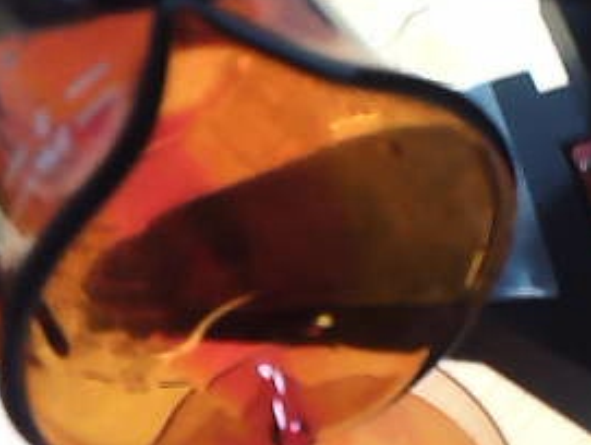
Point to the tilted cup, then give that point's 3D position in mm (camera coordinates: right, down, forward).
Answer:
(240, 265), at (-6, 5, 111)

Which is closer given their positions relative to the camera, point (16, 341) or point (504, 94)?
point (16, 341)

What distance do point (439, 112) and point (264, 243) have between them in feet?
0.079

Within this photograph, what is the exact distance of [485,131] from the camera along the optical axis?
10.6 centimetres

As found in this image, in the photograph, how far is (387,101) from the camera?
0.328 ft

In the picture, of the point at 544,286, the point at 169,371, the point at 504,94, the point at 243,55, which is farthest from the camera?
the point at 504,94

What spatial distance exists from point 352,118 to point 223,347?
0.111 feet

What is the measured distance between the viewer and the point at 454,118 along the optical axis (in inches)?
4.07

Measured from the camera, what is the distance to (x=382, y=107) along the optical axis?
101mm

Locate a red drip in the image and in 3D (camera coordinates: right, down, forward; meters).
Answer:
[284, 413], at (-0.001, 0.024, 0.126)

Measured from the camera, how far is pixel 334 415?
12.9cm

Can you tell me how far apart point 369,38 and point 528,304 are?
364 mm

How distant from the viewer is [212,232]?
0.107 meters

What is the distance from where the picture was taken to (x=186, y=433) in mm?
120

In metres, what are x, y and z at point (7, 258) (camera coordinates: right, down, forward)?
(-0.027, 0.003, 0.100)

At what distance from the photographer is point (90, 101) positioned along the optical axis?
9.7cm

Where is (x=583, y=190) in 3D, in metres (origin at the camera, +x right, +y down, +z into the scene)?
(0.044, -0.005, 0.147)

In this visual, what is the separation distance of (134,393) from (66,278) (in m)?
0.019

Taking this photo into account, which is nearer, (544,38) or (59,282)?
(59,282)
